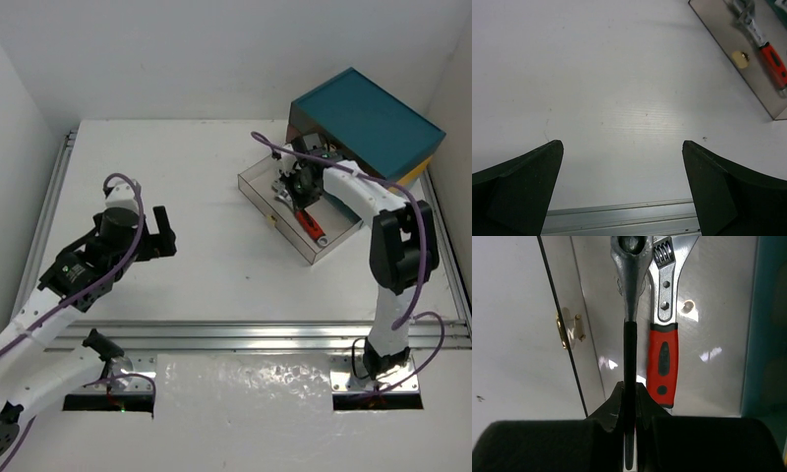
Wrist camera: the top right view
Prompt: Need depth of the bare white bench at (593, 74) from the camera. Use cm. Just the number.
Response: 36.9

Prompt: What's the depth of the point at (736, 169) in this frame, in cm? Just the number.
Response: 8.8

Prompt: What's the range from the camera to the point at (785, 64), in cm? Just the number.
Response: 46.3

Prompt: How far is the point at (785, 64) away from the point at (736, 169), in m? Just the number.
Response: 0.512

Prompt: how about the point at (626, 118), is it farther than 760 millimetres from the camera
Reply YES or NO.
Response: NO.

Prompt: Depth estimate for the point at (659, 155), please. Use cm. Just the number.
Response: 37.7

